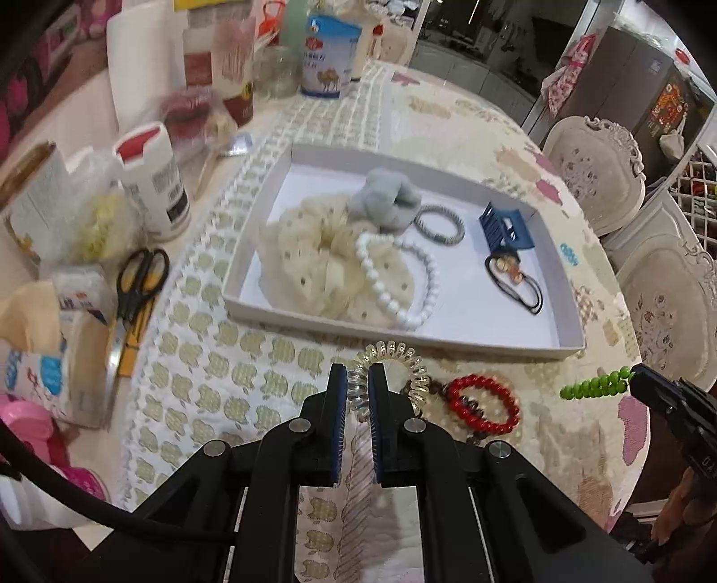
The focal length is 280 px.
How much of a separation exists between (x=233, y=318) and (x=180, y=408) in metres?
0.082

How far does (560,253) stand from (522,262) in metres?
0.115

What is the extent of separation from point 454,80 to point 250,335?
353.9cm

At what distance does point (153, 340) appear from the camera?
0.171 m

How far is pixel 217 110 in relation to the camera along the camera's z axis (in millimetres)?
244

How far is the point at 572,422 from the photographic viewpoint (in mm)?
207

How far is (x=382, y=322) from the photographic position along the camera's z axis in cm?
19.9

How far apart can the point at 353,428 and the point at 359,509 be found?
61mm

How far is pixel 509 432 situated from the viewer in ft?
0.615

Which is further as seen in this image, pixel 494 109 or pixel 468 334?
pixel 494 109

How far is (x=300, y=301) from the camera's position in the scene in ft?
0.622

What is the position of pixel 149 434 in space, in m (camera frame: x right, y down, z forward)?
(-0.153, 0.097, 0.140)

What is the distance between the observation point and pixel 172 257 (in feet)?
0.699

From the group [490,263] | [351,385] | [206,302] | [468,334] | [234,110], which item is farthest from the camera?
[234,110]

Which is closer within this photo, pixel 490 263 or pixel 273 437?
pixel 273 437

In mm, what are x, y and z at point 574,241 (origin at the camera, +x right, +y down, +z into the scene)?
(371, -102, 359)

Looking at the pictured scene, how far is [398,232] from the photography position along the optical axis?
0.873 feet
